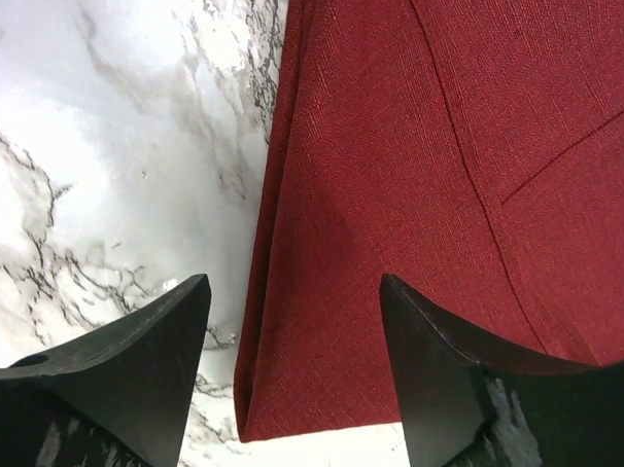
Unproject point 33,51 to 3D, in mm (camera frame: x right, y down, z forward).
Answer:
(-94, -62, 134)

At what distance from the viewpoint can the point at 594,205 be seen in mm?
207

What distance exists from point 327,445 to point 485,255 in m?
0.133

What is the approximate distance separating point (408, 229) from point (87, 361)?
0.472 ft

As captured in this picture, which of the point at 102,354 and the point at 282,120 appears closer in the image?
the point at 102,354

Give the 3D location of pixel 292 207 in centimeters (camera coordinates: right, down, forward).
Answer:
(-0.8, -1.1, 16.4)

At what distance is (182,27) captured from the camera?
0.143 meters

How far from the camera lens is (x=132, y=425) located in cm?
8.4

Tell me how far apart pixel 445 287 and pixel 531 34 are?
11.8cm

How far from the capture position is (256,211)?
171 mm

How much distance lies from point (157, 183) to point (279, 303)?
70 mm

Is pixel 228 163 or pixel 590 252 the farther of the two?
pixel 590 252

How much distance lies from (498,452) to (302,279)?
0.119m

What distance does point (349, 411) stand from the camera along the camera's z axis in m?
0.199

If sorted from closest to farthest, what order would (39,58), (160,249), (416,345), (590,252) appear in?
(416,345) → (39,58) → (160,249) → (590,252)

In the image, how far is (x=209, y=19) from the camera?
0.472 feet

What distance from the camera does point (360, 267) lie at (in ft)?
0.603

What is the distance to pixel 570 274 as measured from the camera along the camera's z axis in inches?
8.68

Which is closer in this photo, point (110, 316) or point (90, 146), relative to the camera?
point (90, 146)

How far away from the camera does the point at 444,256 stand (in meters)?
0.195

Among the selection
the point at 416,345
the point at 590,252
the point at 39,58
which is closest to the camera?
the point at 416,345

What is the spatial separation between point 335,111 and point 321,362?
11.2 centimetres

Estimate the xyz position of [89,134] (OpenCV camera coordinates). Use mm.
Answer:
(-82, -36, 146)
